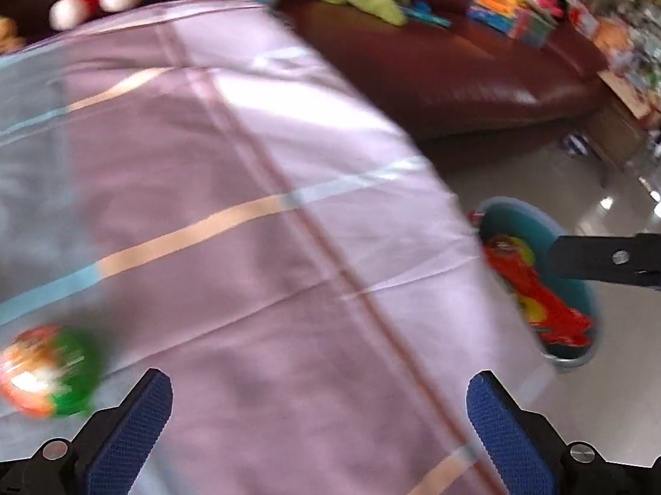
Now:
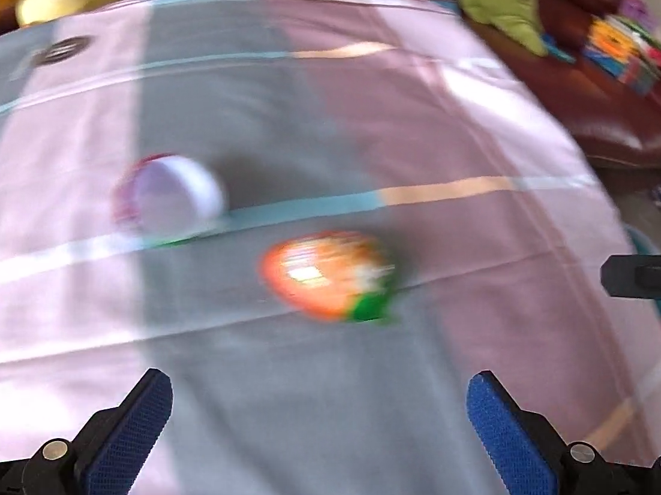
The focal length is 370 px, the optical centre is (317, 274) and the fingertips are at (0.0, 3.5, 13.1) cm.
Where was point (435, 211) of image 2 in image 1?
[158, 270]
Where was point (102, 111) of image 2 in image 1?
out of view
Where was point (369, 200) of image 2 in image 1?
[88, 276]
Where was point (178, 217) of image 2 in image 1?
out of view
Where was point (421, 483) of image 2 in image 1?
out of view
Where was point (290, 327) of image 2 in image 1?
[13, 426]
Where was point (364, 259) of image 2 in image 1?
[45, 360]
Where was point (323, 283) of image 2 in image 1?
[25, 385]
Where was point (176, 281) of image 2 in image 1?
out of view
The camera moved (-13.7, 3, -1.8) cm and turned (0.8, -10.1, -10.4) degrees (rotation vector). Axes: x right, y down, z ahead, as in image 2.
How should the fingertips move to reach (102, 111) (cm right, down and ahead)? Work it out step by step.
Match in image 1: out of view, so can't triangulate
Depth by eye ≈ 24.4 cm
Right of the camera ≈ -17.6 cm
Down from the camera ≈ -13.4 cm
Offset = (right, down, depth) - fingertips = (-17.6, -13.4, 24.4) - (0.0, 3.5, 13.1) = (-17.6, -16.9, 11.3) cm
Would closing now pinch that exact spot? no
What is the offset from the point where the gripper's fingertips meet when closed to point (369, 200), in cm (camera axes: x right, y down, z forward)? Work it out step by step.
Match in image 1: (88, 276)
Lens distortion: too large to triangulate
Depth by eye ≈ 23.6 cm
Right of the camera = (x - centre x) * depth / focal length = (369 - 317) * 23.6 / 370 = 3.3 cm
Down from the camera = (y - centre y) * depth / focal length = (200 - 274) * 23.6 / 370 = -4.7 cm
Offset = (right, down, depth) - fingertips = (3.3, -4.7, 23.6) - (0.0, 3.5, 13.1) = (3.3, -8.2, 10.5) cm
Would closing now pinch that exact spot? no
